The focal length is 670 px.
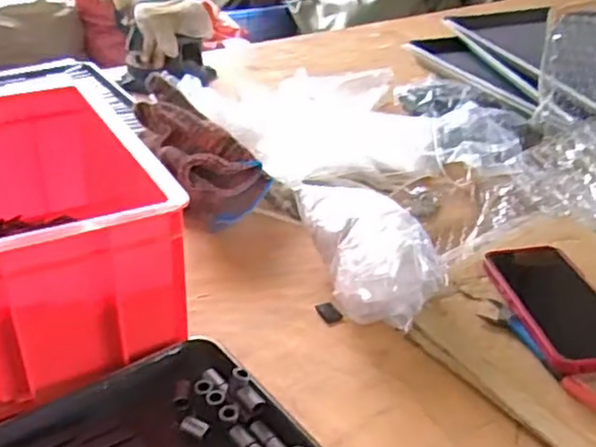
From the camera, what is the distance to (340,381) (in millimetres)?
542

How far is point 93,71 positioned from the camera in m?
1.120

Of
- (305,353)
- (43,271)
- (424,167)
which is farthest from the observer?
(424,167)

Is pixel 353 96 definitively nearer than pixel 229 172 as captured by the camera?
No

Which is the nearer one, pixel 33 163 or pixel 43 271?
pixel 43 271

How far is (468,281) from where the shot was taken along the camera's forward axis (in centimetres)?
64.4

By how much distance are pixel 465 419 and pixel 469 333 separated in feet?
0.305

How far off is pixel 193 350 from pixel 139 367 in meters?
0.043

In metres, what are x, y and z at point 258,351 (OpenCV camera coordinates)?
(-0.033, 0.108, 0.564)

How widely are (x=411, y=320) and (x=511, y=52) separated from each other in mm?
808

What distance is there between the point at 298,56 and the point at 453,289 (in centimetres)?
79.1

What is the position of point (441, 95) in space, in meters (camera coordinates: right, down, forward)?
(0.224, -0.200, 1.044)

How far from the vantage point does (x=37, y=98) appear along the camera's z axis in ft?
2.217

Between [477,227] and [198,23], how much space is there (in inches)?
23.28

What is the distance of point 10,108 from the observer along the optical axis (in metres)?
0.669

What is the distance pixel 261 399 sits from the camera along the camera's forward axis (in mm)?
491

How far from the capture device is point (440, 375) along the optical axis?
553 millimetres

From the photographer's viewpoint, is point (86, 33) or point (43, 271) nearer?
point (43, 271)

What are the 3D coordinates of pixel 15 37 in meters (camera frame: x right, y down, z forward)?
(-0.915, -0.601, 2.191)

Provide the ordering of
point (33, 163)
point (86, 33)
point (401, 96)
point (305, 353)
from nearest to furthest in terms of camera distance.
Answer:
point (305, 353), point (33, 163), point (401, 96), point (86, 33)

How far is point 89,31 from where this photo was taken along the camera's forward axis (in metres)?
2.384

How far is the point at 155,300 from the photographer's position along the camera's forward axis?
0.522m

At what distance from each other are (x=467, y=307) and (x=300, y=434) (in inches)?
8.74
